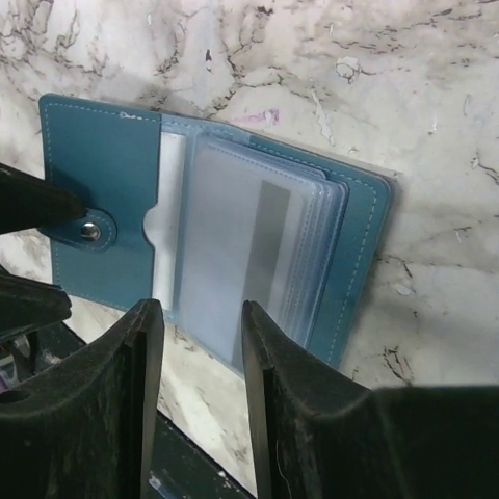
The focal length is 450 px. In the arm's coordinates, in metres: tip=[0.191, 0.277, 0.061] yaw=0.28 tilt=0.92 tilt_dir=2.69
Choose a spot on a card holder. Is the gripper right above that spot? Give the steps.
Card holder: at (234, 218)
Spot straight below the gripper: (264, 281)
Offset right in the image ≈ -0.013 m
Offset up in the image ≈ 0.023 m
Image right, in the arm's axes = (cos(yaw), sin(yaw)) = (cos(0.28), sin(0.28)) = (0.961, 0.276)
Image up, in the arm's axes = (-sin(yaw), cos(yaw)) = (-0.276, 0.961)
Move = offset right × image right + offset up × image up = -0.013 × (0.961, 0.276) + 0.023 × (-0.276, 0.961) = (-0.019, 0.019) m
Target = tip + move = (0.191, 0.277) + (-0.019, 0.019) = (0.172, 0.296) m
Distance to move = √((-0.019)² + 0.019²) = 0.027 m
Lined up (within 0.02 m)? 0.027 ≥ 0.02, so no
